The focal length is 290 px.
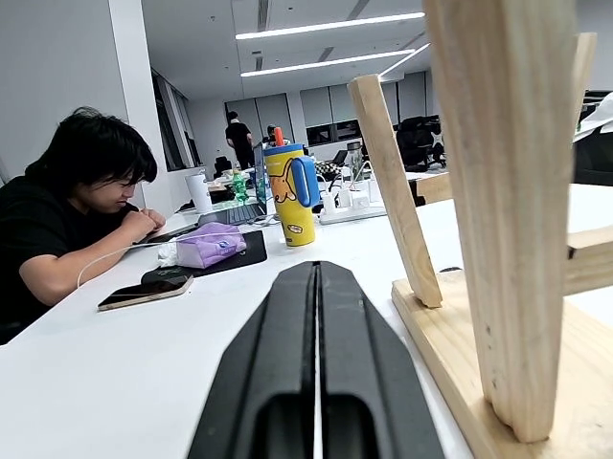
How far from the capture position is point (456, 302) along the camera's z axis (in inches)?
11.16

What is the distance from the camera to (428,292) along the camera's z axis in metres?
0.277

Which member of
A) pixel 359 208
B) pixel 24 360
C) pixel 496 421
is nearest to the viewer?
pixel 496 421

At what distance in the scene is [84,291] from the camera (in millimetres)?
591

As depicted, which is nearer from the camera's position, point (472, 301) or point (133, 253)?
point (472, 301)

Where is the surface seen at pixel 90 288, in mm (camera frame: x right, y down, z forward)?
(-462, 79, 605)

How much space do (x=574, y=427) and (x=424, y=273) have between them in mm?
145

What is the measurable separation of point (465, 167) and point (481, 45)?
0.136 feet

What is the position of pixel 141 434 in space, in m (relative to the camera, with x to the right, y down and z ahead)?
(-0.137, 0.148, 0.232)

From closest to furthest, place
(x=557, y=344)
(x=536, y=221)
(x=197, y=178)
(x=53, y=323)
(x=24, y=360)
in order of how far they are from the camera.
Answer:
(x=536, y=221), (x=557, y=344), (x=24, y=360), (x=53, y=323), (x=197, y=178)

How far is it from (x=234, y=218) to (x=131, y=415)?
80.3cm

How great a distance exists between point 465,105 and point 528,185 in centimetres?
3.4

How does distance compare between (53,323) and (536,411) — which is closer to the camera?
(536,411)

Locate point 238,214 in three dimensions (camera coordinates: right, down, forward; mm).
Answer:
(-272, -129, 1051)

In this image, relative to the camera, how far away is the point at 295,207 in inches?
23.49

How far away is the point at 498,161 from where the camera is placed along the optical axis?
100 millimetres

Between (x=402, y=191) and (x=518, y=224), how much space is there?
151 millimetres

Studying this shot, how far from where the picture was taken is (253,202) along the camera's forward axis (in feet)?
4.173

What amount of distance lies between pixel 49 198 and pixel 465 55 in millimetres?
940

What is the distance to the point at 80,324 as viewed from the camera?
0.447 metres

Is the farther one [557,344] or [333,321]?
[557,344]

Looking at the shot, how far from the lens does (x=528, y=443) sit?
0.153 meters

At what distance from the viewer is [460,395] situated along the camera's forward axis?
0.628 feet
